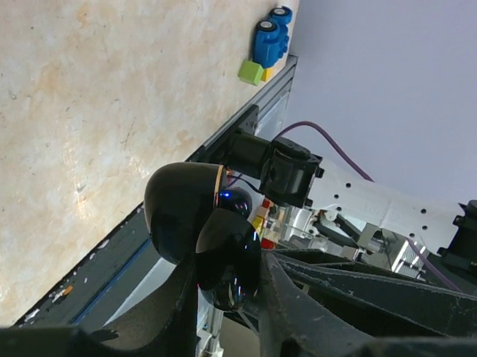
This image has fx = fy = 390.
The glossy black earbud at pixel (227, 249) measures 23 millimeters across.
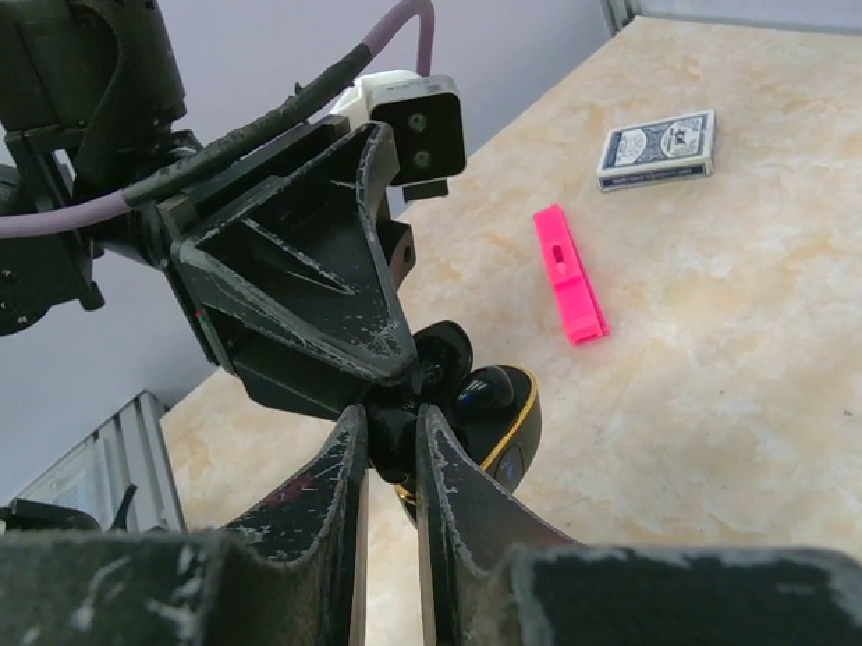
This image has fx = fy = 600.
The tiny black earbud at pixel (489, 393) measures 17 millimeters across.
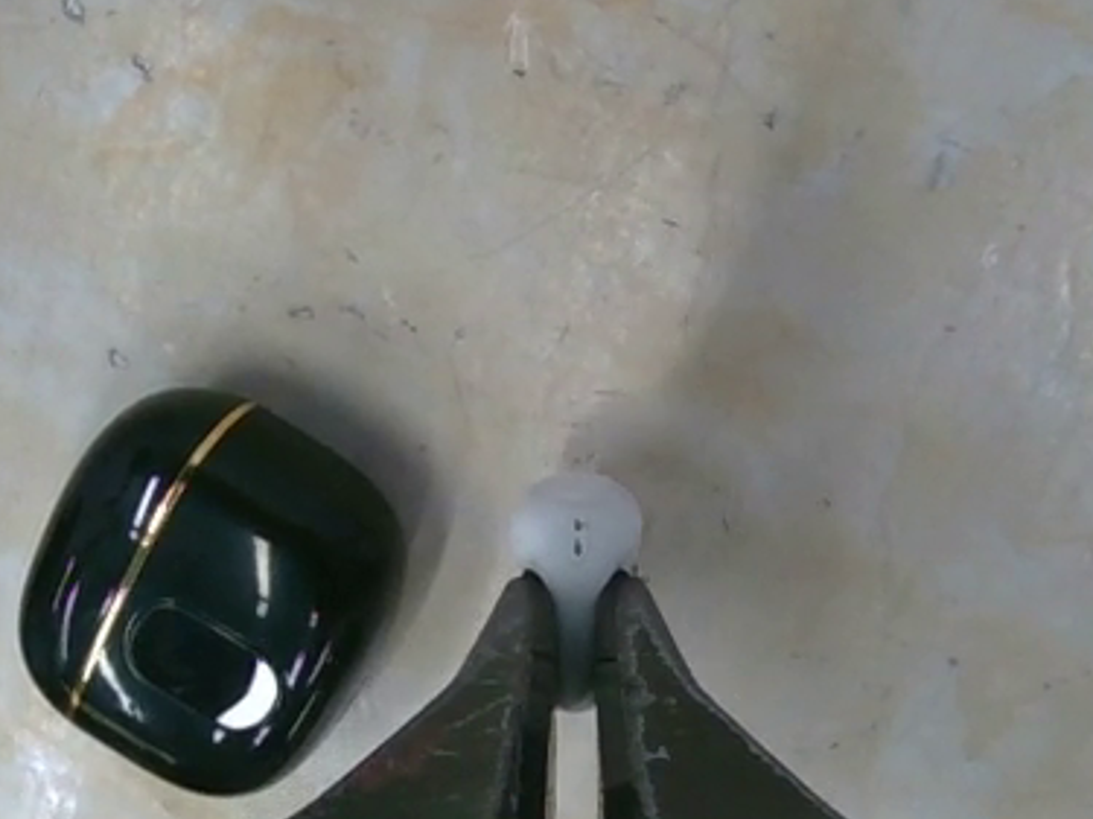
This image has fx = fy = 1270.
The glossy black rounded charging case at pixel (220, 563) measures 43 millimeters across.
